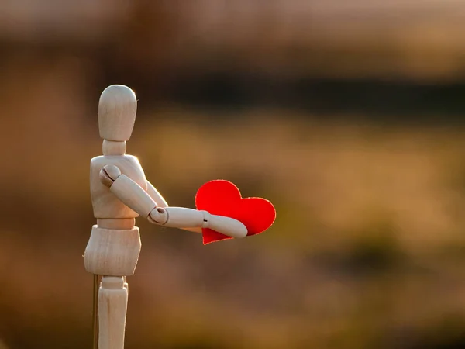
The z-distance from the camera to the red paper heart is 30.3 in.
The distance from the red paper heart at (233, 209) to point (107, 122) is 3.7 in.
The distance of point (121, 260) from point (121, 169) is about 2.1 in.
